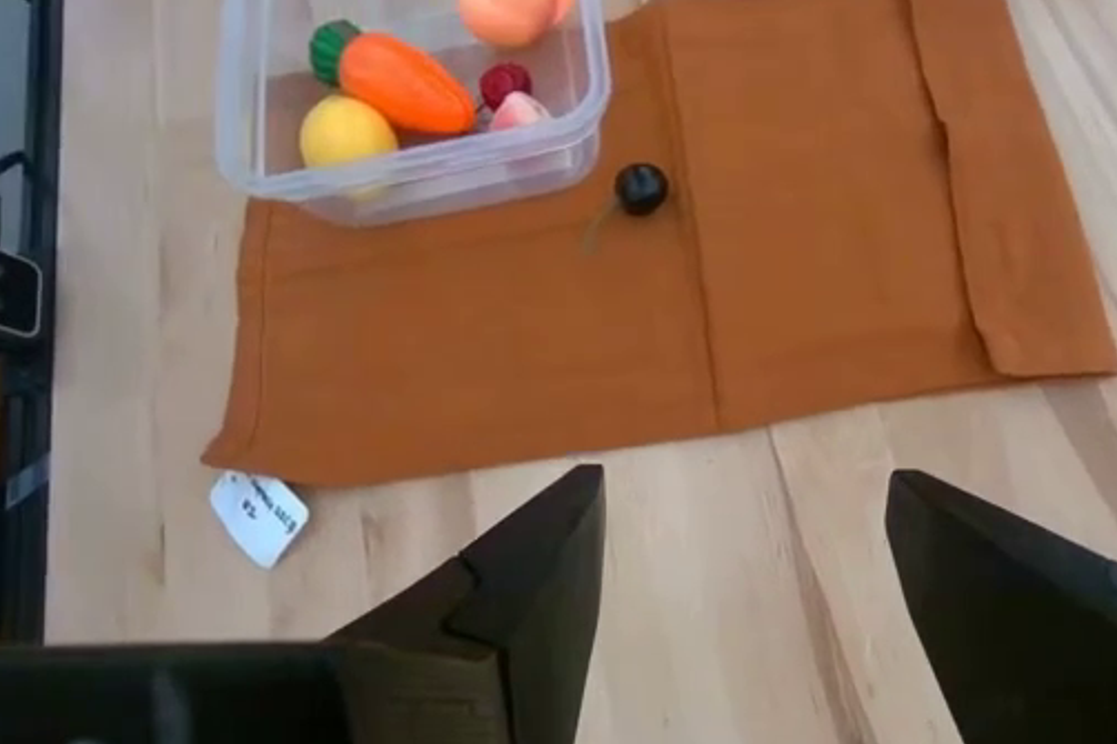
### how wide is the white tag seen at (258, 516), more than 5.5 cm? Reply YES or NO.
NO

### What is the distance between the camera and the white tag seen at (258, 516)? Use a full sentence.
The distance from the camera to the white tag seen at (258, 516) is 31.4 cm.

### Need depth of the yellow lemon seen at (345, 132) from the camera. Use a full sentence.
The distance from the camera to the yellow lemon seen at (345, 132) is 32.5 cm.

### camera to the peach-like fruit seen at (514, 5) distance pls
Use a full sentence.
The camera is separated from the peach-like fruit seen at (514, 5) by 35.1 cm.

